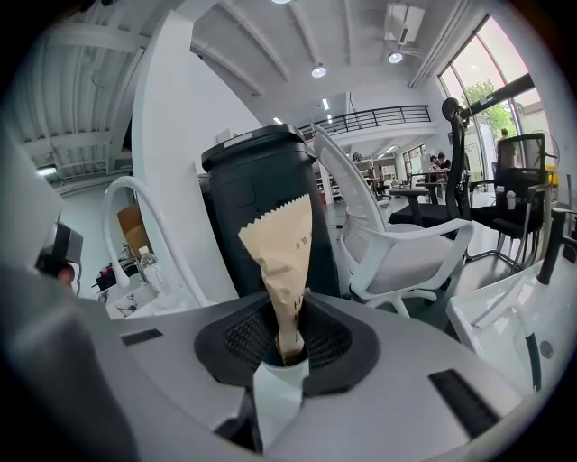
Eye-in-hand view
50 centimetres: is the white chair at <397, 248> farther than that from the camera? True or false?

false

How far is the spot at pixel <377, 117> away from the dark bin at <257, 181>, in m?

5.376 metres

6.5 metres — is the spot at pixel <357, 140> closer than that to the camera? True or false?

true

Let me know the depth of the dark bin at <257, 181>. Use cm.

55.3 centimetres

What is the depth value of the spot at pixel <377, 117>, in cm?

332.0 centimetres

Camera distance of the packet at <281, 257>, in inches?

3.3 inches

